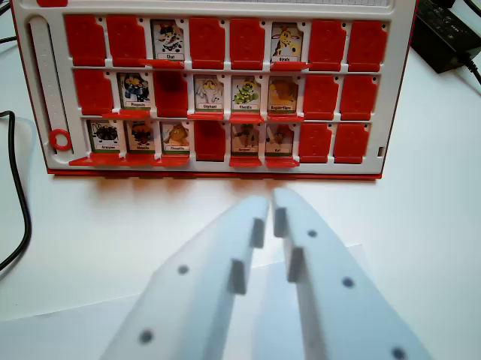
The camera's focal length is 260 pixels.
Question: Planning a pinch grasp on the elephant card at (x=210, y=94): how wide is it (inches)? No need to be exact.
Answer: 1in

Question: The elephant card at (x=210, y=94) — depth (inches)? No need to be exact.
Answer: 9in

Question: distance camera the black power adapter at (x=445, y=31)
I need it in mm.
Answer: 297mm

